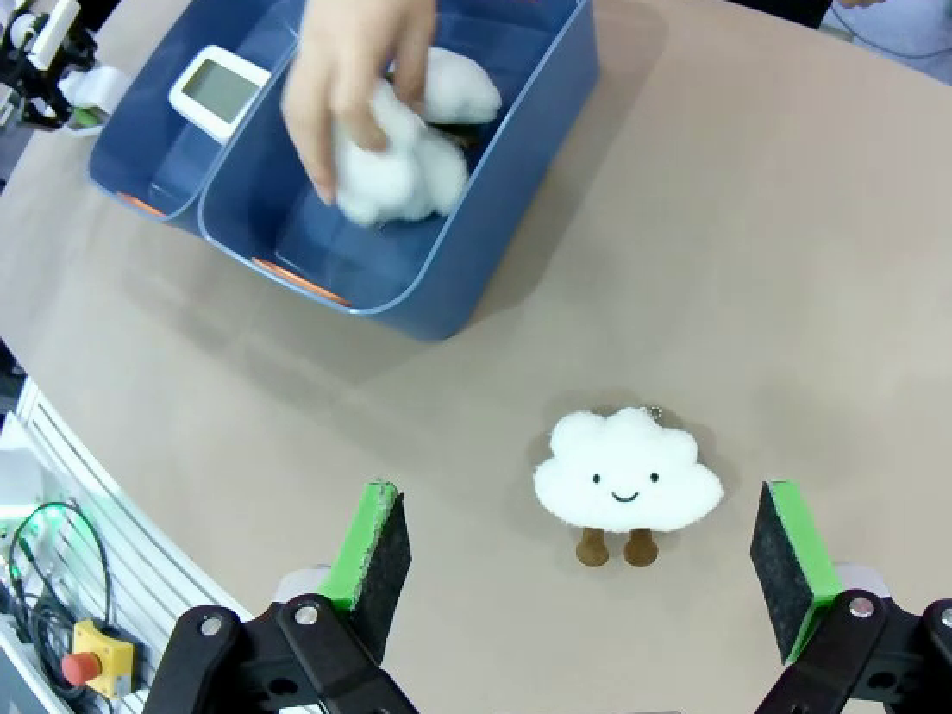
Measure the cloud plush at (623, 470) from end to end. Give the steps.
Real span: about 9.7 cm
Endpoints: (534, 474), (705, 467)
Span in pixels = sqrt((705 - 534)^2 + (474 - 467)^2) = 171 px
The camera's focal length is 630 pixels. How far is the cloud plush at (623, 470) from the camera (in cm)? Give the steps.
Distance = focal length * real span / span in pixels = 630 * 9.7 / 171 = 35.7 cm
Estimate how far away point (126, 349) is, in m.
0.491
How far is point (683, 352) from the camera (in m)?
0.386
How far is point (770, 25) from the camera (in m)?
0.431
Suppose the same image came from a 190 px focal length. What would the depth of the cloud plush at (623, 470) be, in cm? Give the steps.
Distance = focal length * real span / span in pixels = 190 * 9.7 / 171 = 10.8 cm
